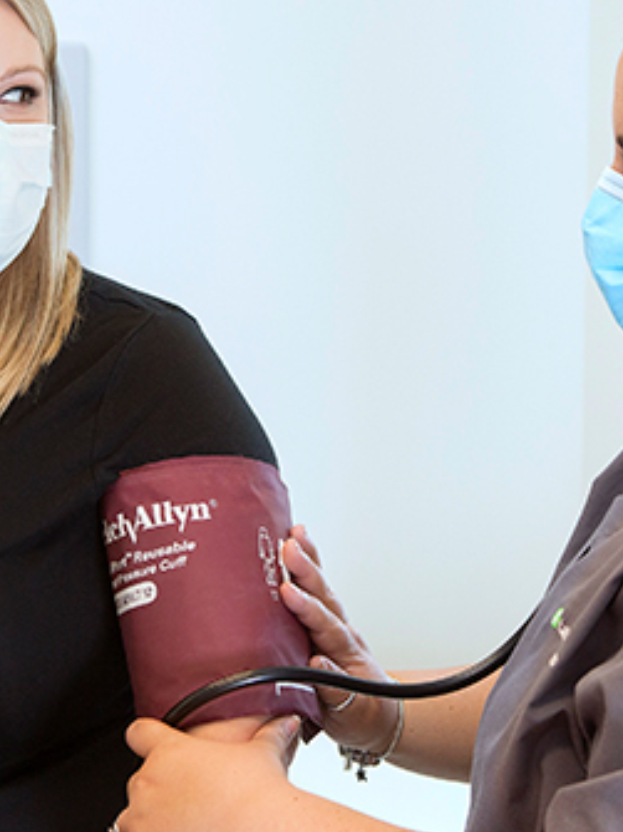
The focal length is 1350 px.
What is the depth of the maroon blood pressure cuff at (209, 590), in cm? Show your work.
Endpoints: (209, 455), (209, 723)
True size ≈ 22.0 cm
Size in the image = 723 - 455 = 268 px
Depth = focal length · true size / size in the image = 1350 · 22.0 / 268 = 110.8 cm
